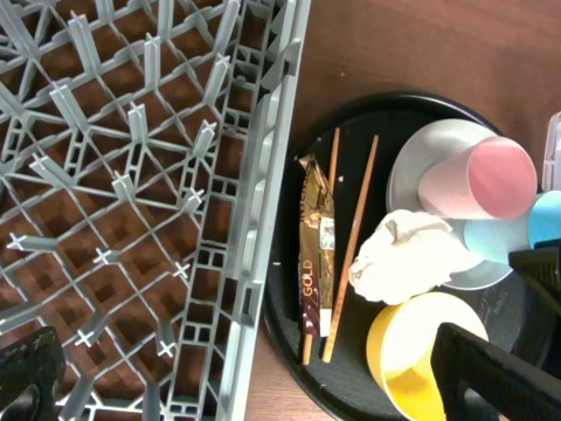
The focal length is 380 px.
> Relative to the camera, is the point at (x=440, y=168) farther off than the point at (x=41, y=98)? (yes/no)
Yes.
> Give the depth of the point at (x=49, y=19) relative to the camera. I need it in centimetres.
32.2
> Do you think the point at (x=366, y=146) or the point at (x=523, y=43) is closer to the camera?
point at (x=366, y=146)
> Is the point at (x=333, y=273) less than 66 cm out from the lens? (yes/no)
Yes.
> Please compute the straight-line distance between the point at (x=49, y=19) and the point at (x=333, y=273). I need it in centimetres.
34.8
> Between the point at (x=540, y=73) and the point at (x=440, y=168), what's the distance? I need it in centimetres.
26.3
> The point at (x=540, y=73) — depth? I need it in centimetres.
52.4
